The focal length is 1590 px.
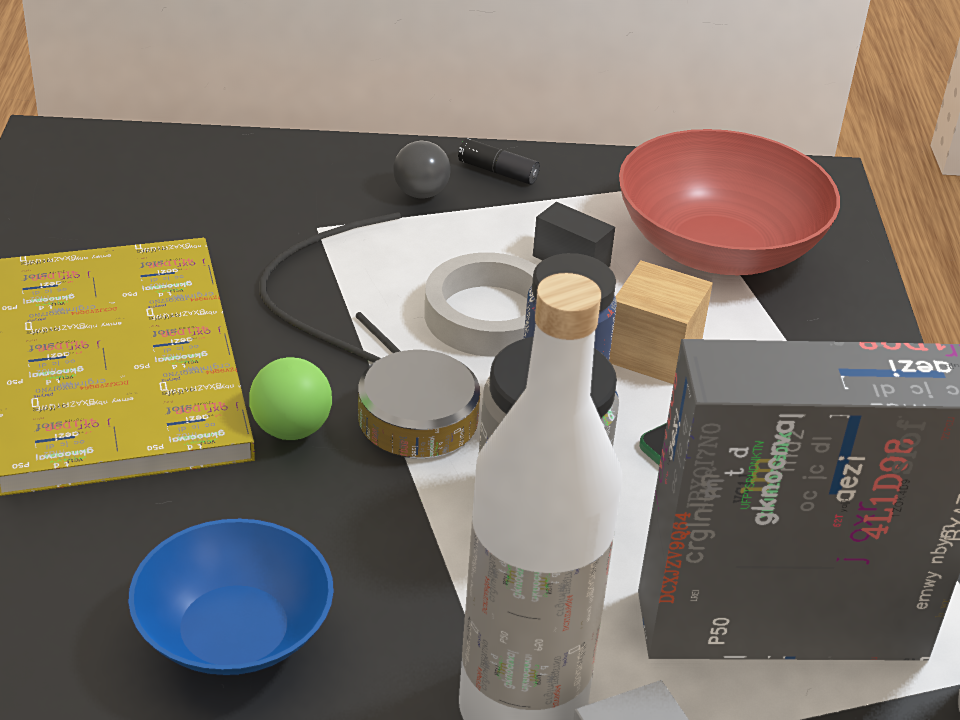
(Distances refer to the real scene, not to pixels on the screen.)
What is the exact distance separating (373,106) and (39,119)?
320mm

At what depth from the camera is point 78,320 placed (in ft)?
3.826

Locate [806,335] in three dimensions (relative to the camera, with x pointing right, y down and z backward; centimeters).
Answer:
(25.3, -1.9, -123.1)

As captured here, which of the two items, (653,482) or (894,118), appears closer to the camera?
(653,482)

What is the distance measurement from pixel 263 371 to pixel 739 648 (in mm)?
368

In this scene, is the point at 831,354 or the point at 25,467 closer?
the point at 831,354

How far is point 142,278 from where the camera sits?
3.972ft

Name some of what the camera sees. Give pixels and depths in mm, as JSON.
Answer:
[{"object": "cube", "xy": [657, 319], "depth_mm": 1147}, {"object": "ball", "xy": [290, 398], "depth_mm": 1067}]

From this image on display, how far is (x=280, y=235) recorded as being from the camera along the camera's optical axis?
4.253 feet

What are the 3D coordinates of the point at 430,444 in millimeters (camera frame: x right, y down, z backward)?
(-34, 58, -1084)

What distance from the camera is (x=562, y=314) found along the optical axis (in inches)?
29.06

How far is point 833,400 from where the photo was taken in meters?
0.846

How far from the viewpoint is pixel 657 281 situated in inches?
46.31

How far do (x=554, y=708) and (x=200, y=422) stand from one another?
343mm

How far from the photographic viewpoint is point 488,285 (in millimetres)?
1256

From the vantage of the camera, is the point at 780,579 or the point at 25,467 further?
the point at 25,467

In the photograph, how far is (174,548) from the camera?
38.49 inches

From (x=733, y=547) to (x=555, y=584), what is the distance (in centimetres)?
13.9
